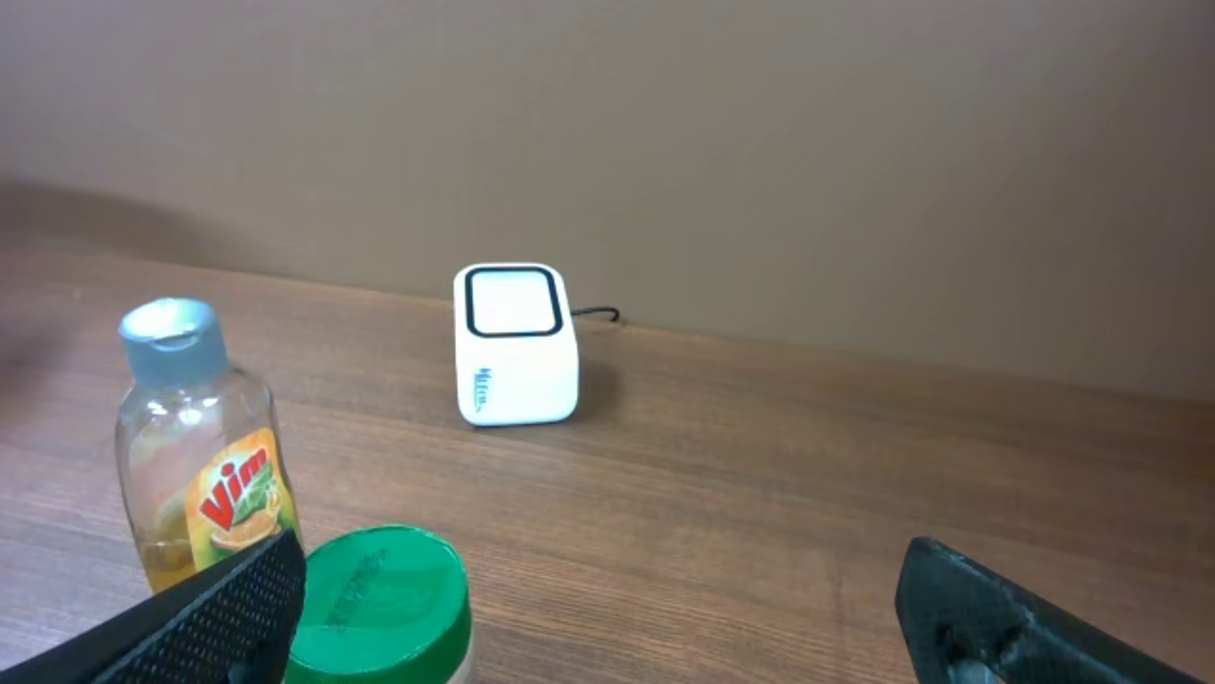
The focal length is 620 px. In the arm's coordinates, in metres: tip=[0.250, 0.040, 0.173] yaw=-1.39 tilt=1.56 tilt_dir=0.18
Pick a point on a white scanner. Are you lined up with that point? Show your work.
White scanner: pixel (517, 342)
Spot straight below the gripper: below the image
Error right in the image: about -0.057 m
Error up in the image: about 0.334 m
Image right, in the arm's axes = (cos(yaw), sin(yaw)) = (cos(-1.39), sin(-1.39)) = (0.180, -0.984)
Image up, in the arm's axes = (-sin(yaw), cos(yaw)) = (0.984, 0.180)
Move = error right * image right + error up * image up = -0.057 * (0.180, -0.984) + 0.334 * (0.984, 0.180) = (0.318, 0.116) m
New position = tip + move = (0.250, 0.040) + (0.318, 0.116) = (0.568, 0.156) m
Distance to move = sqrt(0.318^2 + 0.116^2) = 0.338 m
Lined up (within 0.02 m)? 0.338 >= 0.02, so no
